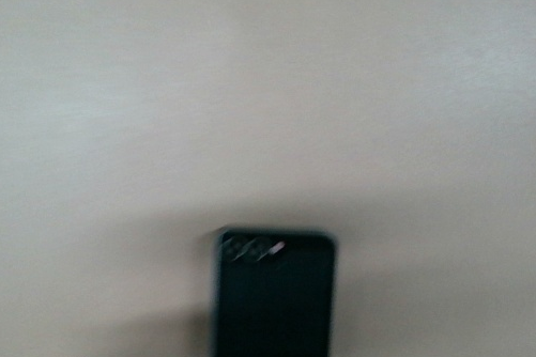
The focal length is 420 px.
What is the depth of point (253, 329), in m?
0.235
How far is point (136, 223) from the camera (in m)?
0.239
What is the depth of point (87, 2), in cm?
22.1
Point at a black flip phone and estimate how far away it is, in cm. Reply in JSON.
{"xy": [274, 273], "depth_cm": 23.2}
